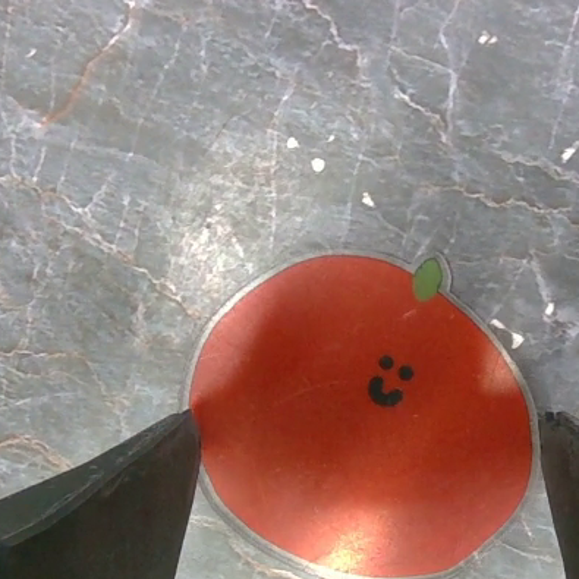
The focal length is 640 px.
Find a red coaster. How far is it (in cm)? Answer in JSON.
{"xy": [361, 406], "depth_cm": 14.9}
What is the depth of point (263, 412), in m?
0.151
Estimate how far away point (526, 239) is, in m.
0.144
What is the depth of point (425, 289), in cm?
14.5
